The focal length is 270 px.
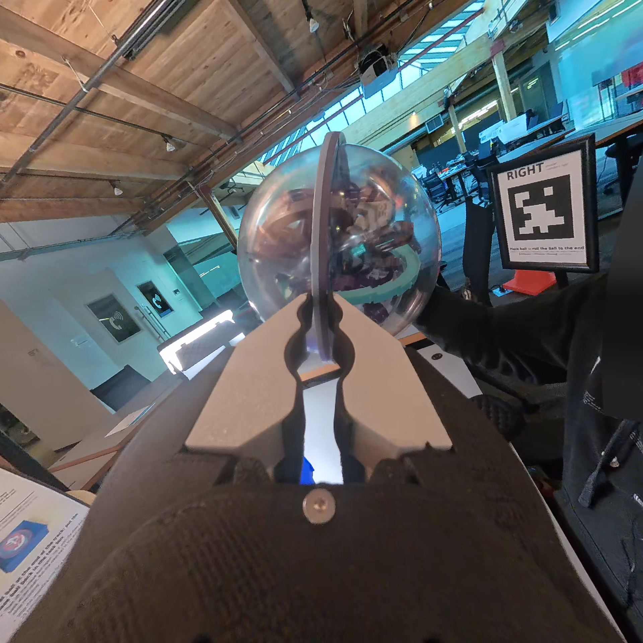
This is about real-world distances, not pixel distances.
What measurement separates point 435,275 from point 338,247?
7.4cm

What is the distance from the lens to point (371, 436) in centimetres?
6.7

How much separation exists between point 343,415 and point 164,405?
49 millimetres

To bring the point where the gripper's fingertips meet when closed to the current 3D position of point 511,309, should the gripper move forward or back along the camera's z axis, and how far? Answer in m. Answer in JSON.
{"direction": "forward", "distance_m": 0.291}

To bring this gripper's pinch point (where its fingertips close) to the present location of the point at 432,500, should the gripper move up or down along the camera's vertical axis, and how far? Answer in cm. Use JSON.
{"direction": "down", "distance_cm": 4.8}

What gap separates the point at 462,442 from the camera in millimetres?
65

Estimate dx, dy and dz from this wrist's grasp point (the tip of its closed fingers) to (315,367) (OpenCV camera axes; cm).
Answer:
(-2.5, 19.7, 91.8)

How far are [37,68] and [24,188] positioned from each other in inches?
76.61

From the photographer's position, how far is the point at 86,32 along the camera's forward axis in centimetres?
220.8

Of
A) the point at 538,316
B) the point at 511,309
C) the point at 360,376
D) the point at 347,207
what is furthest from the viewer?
the point at 511,309

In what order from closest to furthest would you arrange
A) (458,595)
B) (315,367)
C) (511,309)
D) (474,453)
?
(458,595)
(474,453)
(511,309)
(315,367)

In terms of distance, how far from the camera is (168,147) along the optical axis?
390.2 centimetres

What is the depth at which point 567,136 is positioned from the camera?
3562 mm

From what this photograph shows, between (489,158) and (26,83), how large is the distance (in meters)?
5.07

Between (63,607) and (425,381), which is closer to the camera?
(63,607)

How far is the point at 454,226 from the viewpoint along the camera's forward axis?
16.398 ft

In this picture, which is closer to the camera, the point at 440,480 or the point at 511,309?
the point at 440,480

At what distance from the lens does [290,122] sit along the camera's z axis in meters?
4.75

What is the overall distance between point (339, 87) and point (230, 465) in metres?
5.83

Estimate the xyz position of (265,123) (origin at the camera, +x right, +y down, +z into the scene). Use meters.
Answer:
(-1.008, -3.537, 4.817)

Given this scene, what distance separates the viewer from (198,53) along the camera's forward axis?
2.98m

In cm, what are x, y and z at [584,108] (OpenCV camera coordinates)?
(442.9, -358.8, 454.8)

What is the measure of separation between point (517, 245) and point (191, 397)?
38.65 inches

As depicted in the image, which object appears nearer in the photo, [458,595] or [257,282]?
[458,595]

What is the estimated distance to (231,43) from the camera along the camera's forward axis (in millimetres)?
3101

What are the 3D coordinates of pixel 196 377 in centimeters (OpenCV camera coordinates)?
(-3.8, 1.7, 8.3)

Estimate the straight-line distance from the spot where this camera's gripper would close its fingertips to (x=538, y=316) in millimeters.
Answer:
414
